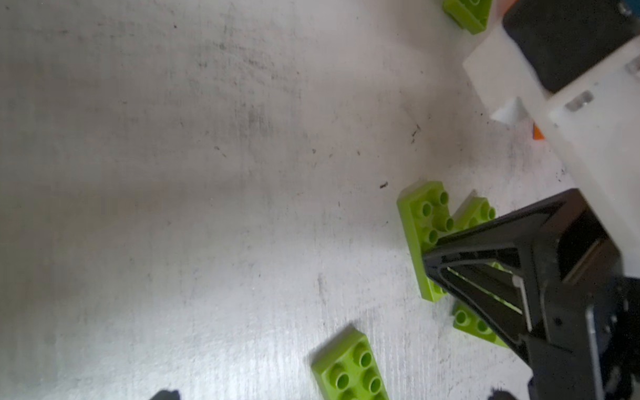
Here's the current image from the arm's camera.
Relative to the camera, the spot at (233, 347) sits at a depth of 0.155 m.
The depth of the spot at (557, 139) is 0.114 m.
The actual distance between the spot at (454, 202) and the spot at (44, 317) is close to 0.216 m.
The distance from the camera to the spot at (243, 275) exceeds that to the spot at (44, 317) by 0.036 m.
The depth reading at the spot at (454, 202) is 0.231 m.
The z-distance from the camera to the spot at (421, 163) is 0.214 m.
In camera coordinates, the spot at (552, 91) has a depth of 0.116 m.
